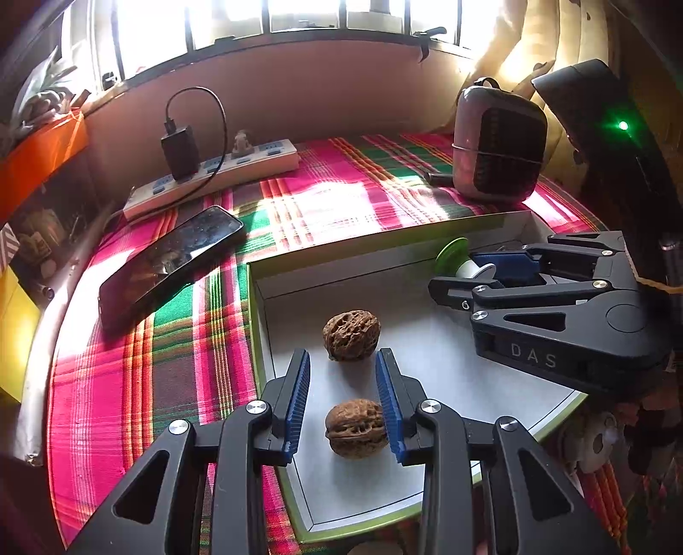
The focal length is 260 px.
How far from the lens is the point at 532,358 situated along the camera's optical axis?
70 mm

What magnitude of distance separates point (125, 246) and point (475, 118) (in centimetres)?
41.0

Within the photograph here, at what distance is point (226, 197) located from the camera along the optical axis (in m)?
0.280

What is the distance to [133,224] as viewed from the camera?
267 millimetres

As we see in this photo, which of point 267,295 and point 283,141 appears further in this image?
point 283,141

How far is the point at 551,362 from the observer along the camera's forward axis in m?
0.063

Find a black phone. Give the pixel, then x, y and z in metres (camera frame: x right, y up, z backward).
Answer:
(171, 261), at (-0.147, 0.025, -0.192)

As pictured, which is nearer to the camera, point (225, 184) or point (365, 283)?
point (365, 283)

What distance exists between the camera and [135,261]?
0.645ft

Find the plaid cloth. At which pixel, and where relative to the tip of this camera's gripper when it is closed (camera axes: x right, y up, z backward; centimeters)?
(342, 205), offset (0.1, 11.8, -11.9)

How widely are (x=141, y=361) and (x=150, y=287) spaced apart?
0.063 m

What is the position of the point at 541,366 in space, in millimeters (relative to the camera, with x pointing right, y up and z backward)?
(68, -26, -67)

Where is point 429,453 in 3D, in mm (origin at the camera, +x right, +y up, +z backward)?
(25, -47, -62)

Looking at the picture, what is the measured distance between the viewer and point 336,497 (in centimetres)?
9.5

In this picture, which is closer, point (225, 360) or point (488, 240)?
point (225, 360)

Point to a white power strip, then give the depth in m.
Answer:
(217, 181), 0.286 m

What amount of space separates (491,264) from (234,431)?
162mm

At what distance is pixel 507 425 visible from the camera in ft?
0.197

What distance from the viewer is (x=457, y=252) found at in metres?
0.163

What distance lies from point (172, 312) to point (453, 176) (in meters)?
0.304

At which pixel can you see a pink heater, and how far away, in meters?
(497, 145), 0.201 meters
